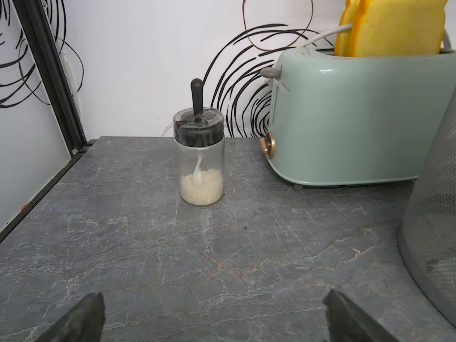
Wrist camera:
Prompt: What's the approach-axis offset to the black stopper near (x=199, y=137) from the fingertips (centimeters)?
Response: 19.6 centimeters

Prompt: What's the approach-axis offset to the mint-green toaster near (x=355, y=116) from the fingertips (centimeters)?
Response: 20.9 centimeters

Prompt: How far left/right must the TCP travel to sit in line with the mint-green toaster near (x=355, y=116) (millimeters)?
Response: Right: 165 millimeters

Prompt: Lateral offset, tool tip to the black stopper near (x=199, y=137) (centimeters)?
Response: Left: 1.5 centimeters

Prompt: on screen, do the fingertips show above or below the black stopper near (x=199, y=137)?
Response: Below

